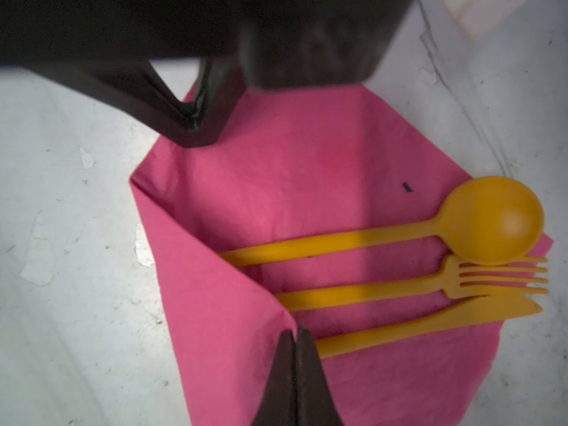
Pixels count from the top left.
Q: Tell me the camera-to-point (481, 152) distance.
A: Depth: 12.5cm.
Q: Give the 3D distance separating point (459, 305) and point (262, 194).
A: Close to 11.6cm.
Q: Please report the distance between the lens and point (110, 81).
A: Its depth is about 6.1cm.
